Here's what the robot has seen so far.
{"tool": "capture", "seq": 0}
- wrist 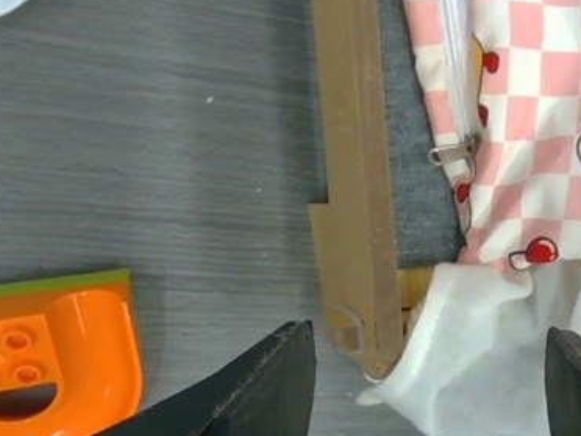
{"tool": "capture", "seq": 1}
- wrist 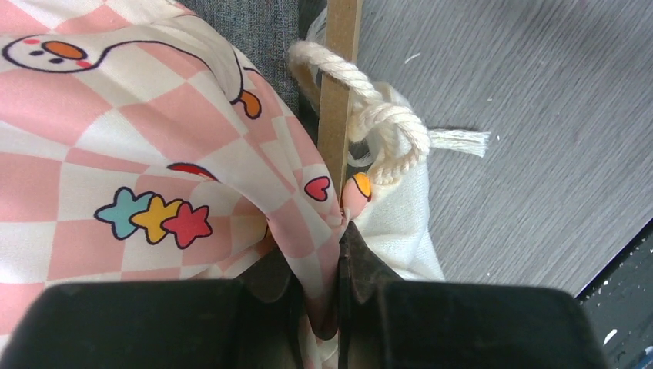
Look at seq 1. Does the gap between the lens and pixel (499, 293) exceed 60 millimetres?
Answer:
no
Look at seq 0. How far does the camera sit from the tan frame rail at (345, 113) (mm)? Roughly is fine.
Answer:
~235 millimetres
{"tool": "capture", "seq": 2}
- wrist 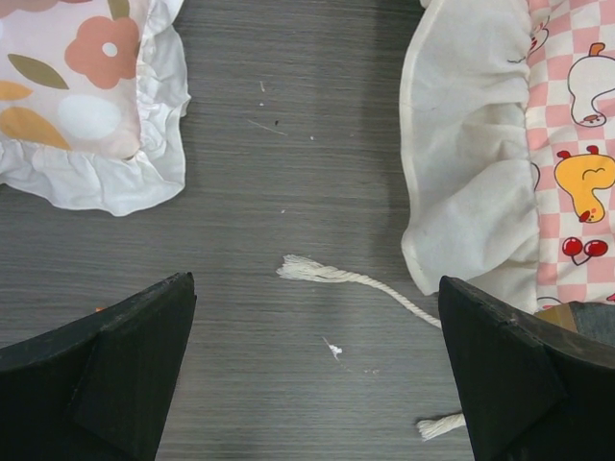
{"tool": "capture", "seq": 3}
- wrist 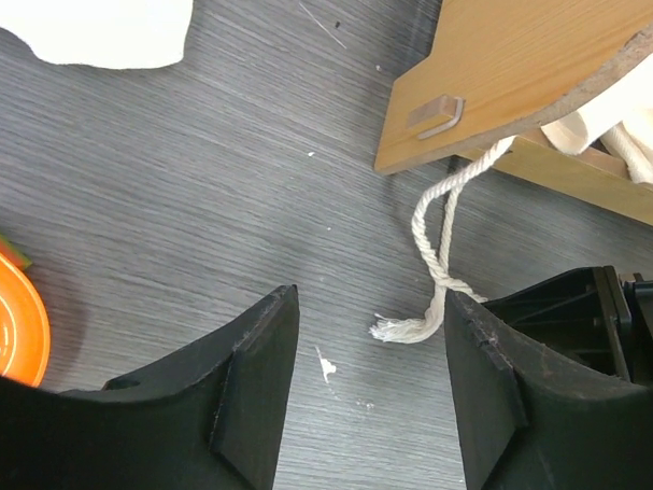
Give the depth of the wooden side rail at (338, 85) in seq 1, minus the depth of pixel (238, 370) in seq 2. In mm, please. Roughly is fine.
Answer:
-242 millimetres
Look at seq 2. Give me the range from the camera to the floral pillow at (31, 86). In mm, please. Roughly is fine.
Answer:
~299 millimetres
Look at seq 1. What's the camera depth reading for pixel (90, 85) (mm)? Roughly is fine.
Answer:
~61 millimetres
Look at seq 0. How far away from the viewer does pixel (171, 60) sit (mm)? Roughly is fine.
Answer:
~321 millimetres
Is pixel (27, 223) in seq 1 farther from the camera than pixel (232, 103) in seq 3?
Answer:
no
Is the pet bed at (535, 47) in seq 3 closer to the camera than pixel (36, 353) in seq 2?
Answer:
no
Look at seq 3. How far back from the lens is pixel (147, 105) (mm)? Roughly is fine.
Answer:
~253 millimetres
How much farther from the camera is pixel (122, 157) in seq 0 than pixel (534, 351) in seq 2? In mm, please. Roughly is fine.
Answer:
239 millimetres
